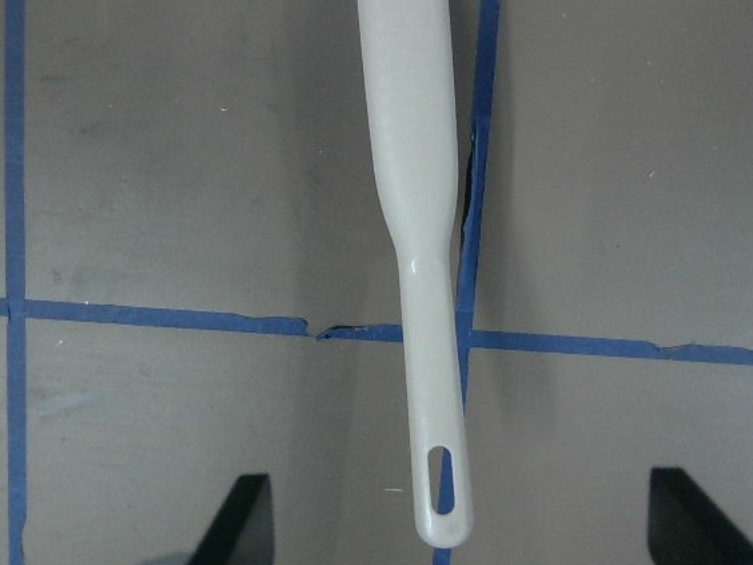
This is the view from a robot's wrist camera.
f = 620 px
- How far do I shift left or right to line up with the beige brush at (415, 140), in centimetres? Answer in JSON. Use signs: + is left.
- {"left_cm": 1.1}
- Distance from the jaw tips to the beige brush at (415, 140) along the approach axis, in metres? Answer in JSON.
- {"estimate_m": 0.118}
